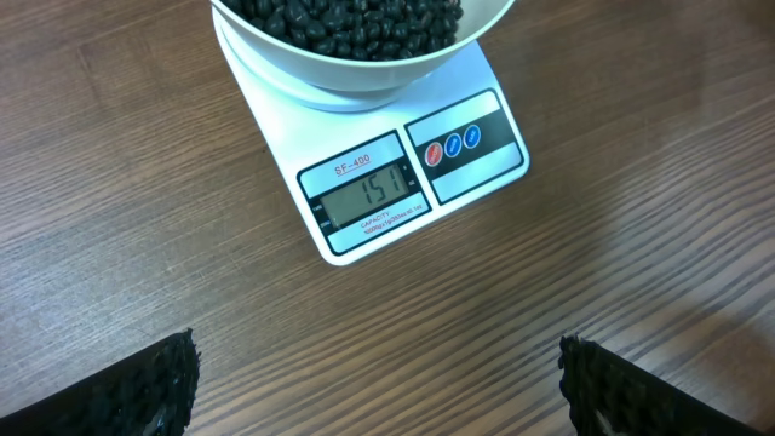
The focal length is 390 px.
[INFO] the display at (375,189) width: 2.0 cm
